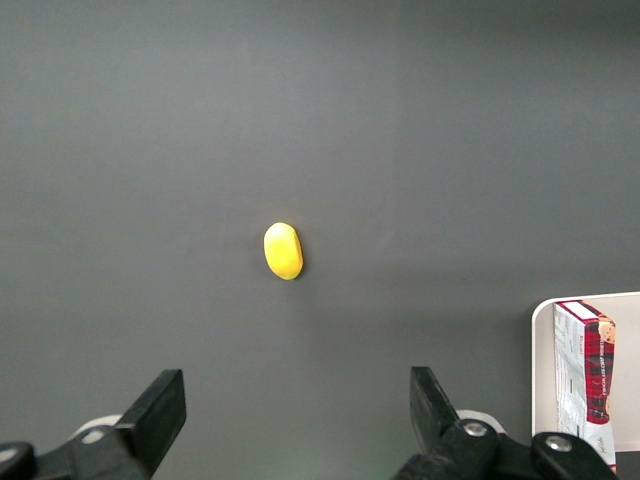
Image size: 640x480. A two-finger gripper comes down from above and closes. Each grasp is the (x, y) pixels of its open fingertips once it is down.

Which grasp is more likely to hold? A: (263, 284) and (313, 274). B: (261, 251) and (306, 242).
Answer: B

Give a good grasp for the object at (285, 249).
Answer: [[262, 254], [307, 246]]

